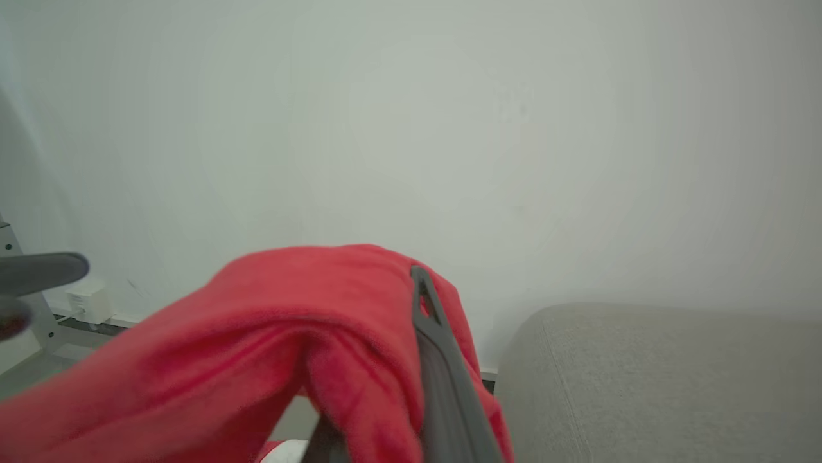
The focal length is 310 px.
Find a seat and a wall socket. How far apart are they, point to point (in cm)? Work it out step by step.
Seat: pixel (642, 379), depth ~ 30.6 cm
Wall socket: pixel (90, 298), depth ~ 76.0 cm
Difference in the image plane ~ 105.3 cm
Depth difference = 76.0 - 30.6 = 45.4 cm
Total distance = sqrt(difference in the image plane**2 + depth difference**2) = sqrt(105.3**2 + 45.4**2) = 114.7 cm
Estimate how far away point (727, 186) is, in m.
0.473
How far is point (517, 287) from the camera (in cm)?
60.9
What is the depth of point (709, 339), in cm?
34.3
